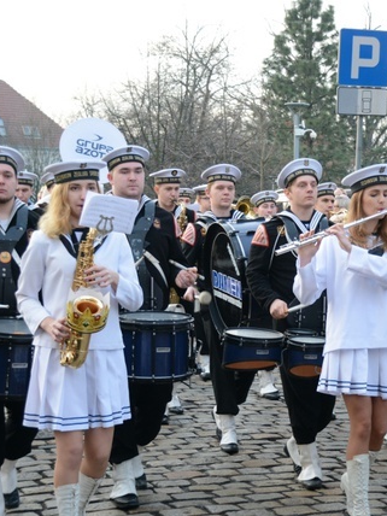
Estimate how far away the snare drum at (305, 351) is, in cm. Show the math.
Edge pixels: (302, 330), (302, 378)
Physical size: about 30.4 cm
Size in pixels = 378 - 330 = 48 px
Focal length: about 1030 px
Depth = focal length * physical size / size in pixels = 1030 * 30.4 / 48 = 652.3 cm
